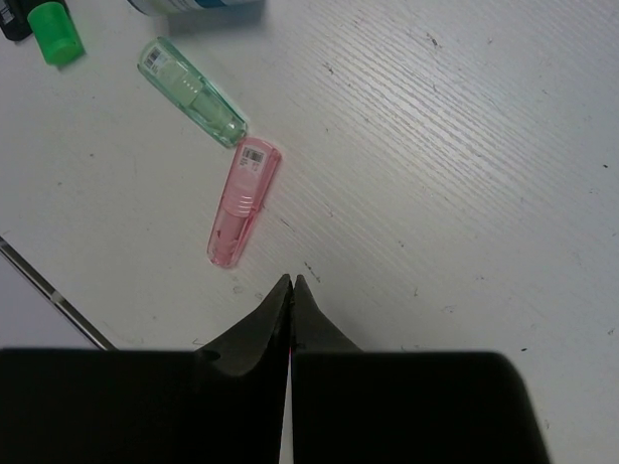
Does pixel 484,75 appear deeper in the image than pixel 190,190? (yes/no) Answer: No
Compute the depth of pixel 463,57 in camera coordinates. Answer: 224 mm
Depth estimate for pixel 392,308, please. Answer: 243 mm
In terms of distance from the camera, does pixel 489,28 exceed pixel 204,61? (yes/no) Answer: No
Tell me the distance between pixel 392,308 and pixel 463,57. Answer: 152 mm
what is distance of pixel 416,170 to the camera Answer: 234 mm
